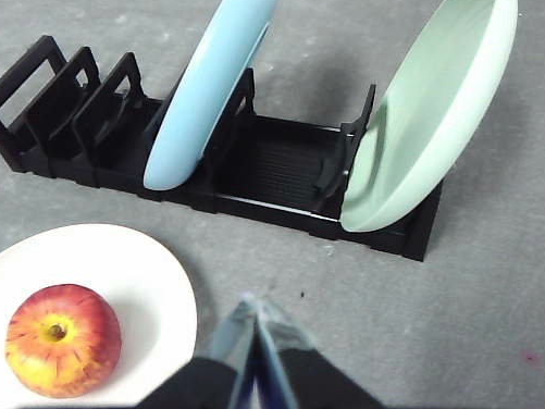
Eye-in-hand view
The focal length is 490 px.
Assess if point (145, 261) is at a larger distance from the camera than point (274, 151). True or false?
False
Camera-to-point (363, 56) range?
About 55.4 cm
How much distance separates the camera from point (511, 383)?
About 32.4 cm
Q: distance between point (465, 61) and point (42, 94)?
About 34.6 cm
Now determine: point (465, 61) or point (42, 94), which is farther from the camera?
Point (42, 94)
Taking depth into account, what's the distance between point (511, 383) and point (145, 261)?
About 27.3 cm
